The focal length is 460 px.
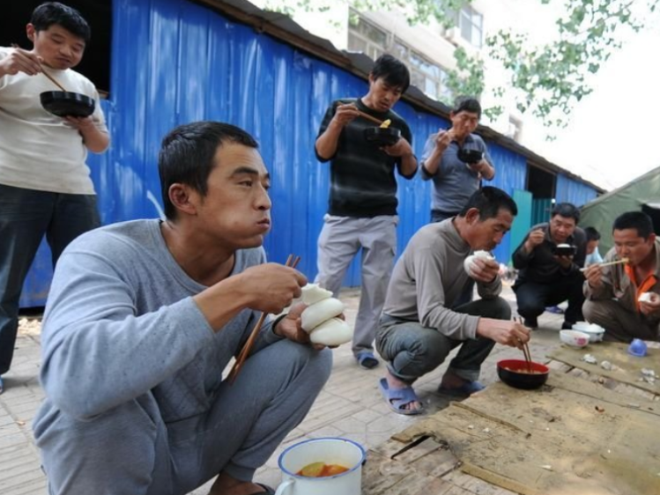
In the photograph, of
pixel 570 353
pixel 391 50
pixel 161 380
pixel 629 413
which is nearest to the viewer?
pixel 161 380

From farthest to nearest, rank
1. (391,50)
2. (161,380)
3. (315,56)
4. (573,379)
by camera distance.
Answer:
(391,50)
(315,56)
(573,379)
(161,380)

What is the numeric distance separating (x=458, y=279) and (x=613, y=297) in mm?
2040

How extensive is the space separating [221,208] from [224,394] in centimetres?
67

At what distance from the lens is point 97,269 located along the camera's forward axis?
3.92 ft

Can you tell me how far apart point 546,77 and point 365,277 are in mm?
11452

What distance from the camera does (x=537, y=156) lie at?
11182 millimetres

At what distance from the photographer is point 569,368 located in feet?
9.42

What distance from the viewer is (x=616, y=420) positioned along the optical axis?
206cm

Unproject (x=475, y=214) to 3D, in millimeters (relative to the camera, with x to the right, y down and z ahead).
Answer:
(864, -196, 2732)

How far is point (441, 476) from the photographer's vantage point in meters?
1.56

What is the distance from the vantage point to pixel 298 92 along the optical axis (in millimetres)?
5718

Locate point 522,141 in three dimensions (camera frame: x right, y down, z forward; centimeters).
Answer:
(957, -529, 2292)

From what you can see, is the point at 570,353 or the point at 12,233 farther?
the point at 570,353

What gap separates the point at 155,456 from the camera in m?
1.34

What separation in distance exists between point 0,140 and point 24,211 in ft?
1.37

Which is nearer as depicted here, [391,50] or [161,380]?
[161,380]

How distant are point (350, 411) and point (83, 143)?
234 centimetres

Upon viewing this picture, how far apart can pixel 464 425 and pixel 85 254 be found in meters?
1.57

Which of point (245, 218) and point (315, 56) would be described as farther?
point (315, 56)

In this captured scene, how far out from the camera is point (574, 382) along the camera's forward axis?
2510mm

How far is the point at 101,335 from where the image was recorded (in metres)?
1.02

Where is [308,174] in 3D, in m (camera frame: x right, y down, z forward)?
(-0.27, -0.94, 5.94)
